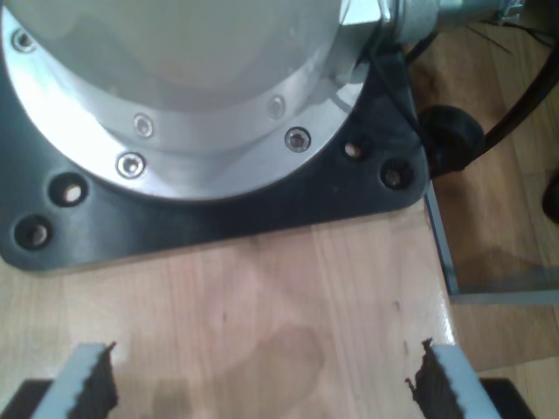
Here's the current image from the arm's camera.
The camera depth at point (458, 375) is 4.3 inches.
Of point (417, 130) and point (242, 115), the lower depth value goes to point (242, 115).
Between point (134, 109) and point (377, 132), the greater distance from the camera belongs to point (377, 132).
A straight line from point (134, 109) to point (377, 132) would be 4.1 inches long.
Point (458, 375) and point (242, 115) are 2.8 inches apart.
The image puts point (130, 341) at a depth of 6.9 inches.
